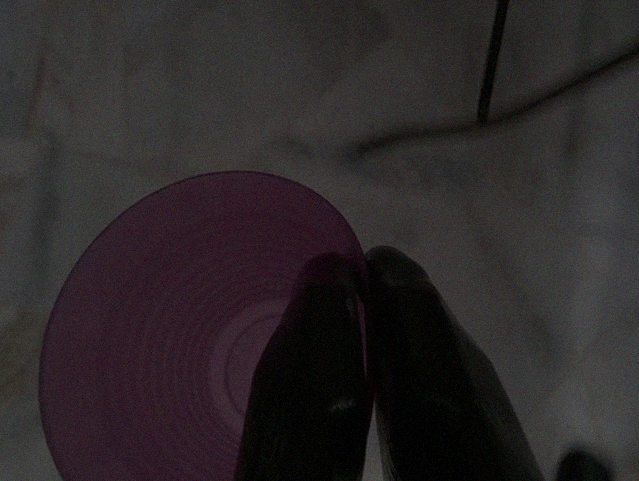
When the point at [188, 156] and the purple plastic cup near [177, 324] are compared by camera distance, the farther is the point at [188, 156].
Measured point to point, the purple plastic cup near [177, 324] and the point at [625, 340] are 74.7 cm apart.
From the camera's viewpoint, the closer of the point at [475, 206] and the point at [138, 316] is the point at [138, 316].
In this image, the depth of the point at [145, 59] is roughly 87.7 cm.
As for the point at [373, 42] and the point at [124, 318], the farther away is the point at [373, 42].
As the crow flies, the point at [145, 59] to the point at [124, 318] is 90.2 cm.
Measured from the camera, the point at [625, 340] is 65.4 cm away.
